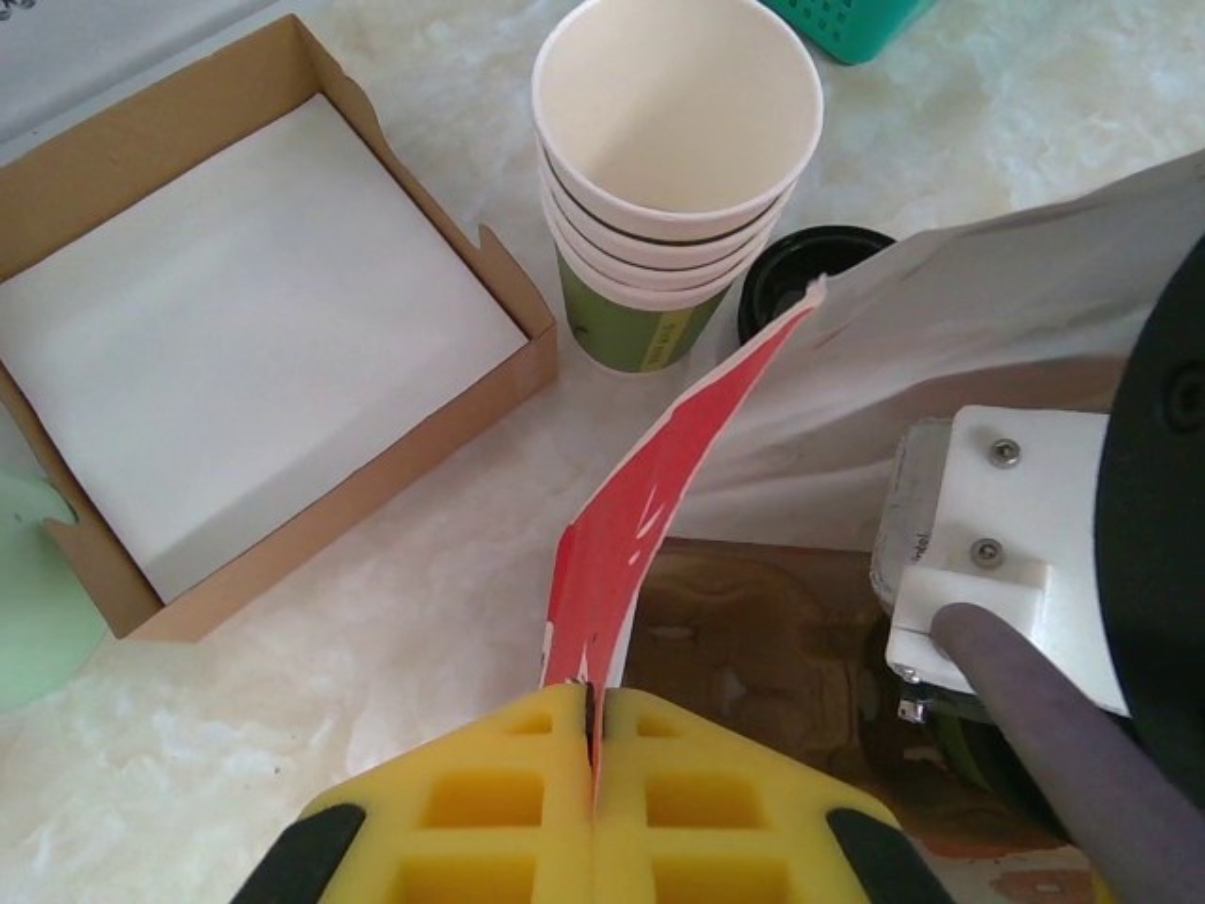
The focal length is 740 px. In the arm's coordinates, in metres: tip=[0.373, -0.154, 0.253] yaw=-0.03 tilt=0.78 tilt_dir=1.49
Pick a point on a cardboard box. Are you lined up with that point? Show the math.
Cardboard box: at (95, 170)
Where the gripper would land if lowered vertically: (567, 711)
Error right in the picture: about -0.225 m
Error up in the picture: about 0.239 m
Picture right, in the arm's axes = (cos(yaw), sin(yaw)) = (cos(-0.03), sin(-0.03)) = (1.000, -0.030)
Picture up, in the arm's axes = (-sin(yaw), cos(yaw)) = (0.030, 1.000)
Move = error right * picture right + error up * picture up = -0.225 * (1.000, -0.030) + 0.239 * (0.030, 1.000) = (-0.218, 0.246) m
Goal = tip + move = (0.373, -0.154) + (-0.218, 0.246) = (0.155, 0.092) m
Length of the move = sqrt((-0.218)^2 + 0.246^2) = 0.329 m
Lined up (within 0.02 m)? 0.329 >= 0.02, so no
